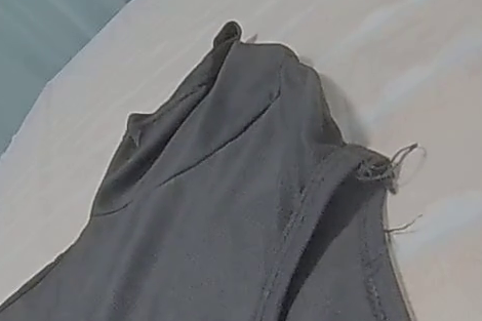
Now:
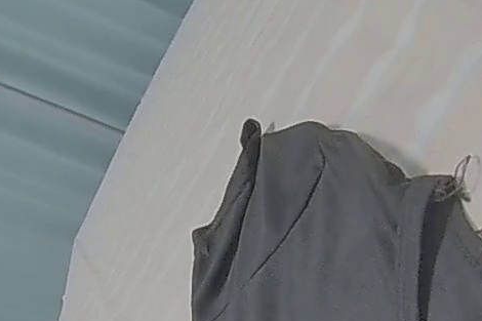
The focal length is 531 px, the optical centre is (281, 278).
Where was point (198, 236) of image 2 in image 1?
[134, 121]
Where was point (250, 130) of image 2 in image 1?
[228, 33]
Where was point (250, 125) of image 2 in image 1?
[231, 28]
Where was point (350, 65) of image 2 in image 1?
[352, 4]
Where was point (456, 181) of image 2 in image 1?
[389, 166]
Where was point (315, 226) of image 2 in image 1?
[238, 155]
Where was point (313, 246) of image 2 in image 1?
[226, 176]
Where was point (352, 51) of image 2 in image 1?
out of view
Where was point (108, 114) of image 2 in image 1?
out of view
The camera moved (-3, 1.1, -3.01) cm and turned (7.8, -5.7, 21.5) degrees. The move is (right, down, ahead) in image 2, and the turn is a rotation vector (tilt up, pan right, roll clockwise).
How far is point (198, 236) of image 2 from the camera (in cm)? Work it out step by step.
In image 1: (134, 121)
Lens distortion: too large to triangulate
Depth by eye ≈ 43.1 cm
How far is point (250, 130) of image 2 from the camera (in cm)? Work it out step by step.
In image 1: (228, 33)
Lens distortion: too large to triangulate
Depth by eye ≈ 42.3 cm
